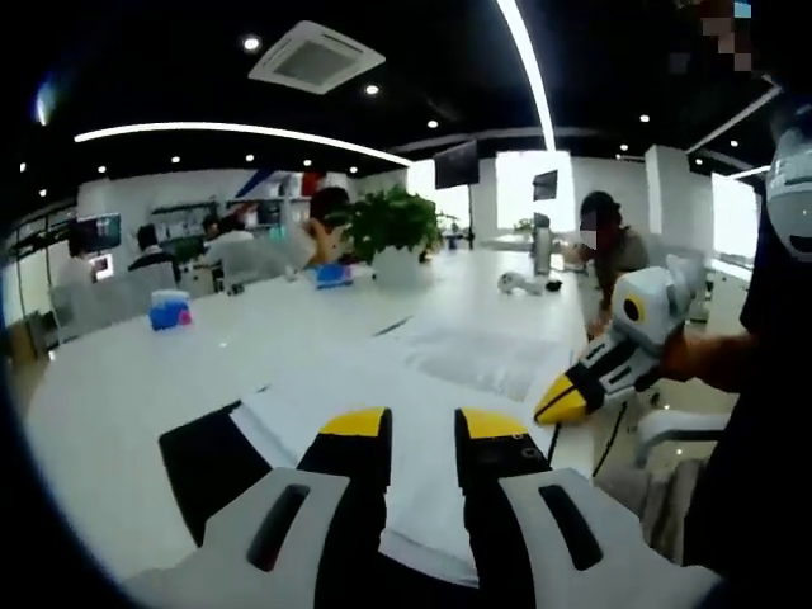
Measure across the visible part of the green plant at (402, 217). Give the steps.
Actual size ≈ 26.5 cm
Opposite edges: (345, 232), (434, 210)
Apparent size = √((434 - 345)² + (232 - 210)²) = 92 px
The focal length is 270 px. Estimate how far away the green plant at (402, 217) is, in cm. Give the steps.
Distance = focal length · actual size / apparent size = 270 · 26.5 / 92 = 77.8 cm
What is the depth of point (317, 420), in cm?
23.7
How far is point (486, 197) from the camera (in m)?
5.087
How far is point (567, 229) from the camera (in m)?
4.488
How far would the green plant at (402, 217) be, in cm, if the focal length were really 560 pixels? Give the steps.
Distance = focal length · actual size / apparent size = 560 · 26.5 / 92 = 161.3 cm
